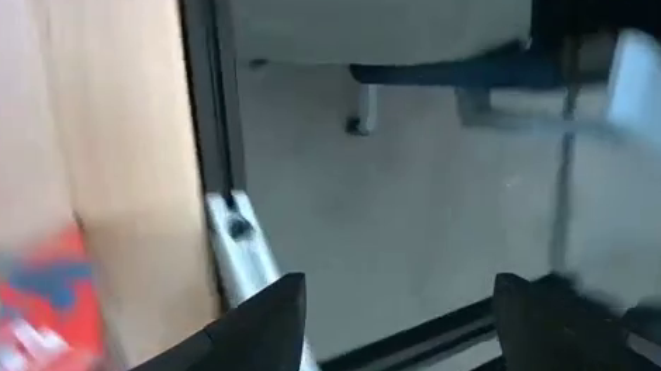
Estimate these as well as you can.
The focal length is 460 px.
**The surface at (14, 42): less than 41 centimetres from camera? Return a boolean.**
true

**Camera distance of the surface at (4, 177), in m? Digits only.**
0.178

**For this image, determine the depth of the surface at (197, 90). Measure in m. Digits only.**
0.209

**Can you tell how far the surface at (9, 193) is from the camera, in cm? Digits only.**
17.9

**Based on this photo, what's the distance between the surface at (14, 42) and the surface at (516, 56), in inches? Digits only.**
23.1

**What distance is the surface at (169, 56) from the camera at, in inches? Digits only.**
8.0

